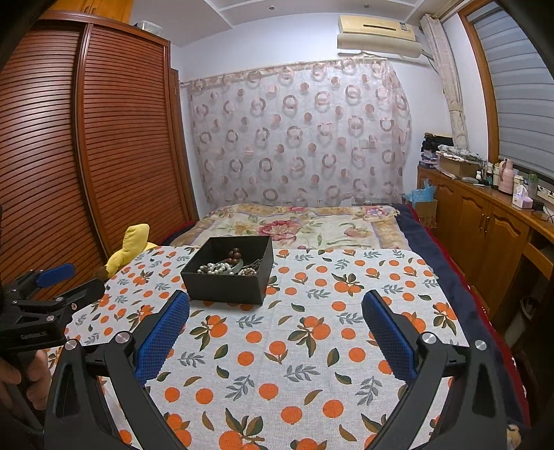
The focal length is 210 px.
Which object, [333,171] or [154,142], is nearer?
[154,142]

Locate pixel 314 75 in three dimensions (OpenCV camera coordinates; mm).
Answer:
(383, -1555, 1661)

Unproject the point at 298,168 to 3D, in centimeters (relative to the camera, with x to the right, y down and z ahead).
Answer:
(22.9, -66.8, 209.8)

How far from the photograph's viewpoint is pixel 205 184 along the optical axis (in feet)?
7.707

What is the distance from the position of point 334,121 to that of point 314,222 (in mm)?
1206

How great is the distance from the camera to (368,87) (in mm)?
1587

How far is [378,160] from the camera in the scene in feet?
6.148

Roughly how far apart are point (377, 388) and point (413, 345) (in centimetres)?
17.1

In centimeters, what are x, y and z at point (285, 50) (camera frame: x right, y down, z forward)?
(10.0, -187.7, 158.9)

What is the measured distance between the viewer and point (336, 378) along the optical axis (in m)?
0.189

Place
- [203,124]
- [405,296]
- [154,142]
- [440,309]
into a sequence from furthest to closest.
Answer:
1. [203,124]
2. [154,142]
3. [405,296]
4. [440,309]

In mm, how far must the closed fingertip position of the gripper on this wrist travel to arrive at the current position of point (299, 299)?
202

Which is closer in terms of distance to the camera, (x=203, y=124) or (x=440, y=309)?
(x=440, y=309)

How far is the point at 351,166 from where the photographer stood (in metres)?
1.984

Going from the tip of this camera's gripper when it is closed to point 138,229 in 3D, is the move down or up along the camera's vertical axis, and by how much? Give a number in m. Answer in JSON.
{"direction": "up", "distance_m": 0.050}

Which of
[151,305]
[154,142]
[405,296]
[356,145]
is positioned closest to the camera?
[405,296]

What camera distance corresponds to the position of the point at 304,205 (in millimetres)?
2251

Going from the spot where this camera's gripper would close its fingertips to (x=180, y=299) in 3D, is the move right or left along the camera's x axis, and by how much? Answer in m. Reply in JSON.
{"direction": "left", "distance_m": 0.052}

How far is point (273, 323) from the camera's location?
0.279 m

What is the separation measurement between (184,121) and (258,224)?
164.7 centimetres

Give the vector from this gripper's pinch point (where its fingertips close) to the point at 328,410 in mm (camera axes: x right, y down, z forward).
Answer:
(52, 141, 25)

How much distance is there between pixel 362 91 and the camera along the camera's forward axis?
1626 millimetres

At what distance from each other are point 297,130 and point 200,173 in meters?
1.195

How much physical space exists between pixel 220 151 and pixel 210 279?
7.025ft

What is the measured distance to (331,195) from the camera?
7.058 feet

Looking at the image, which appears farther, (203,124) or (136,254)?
(203,124)

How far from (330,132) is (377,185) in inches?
28.50
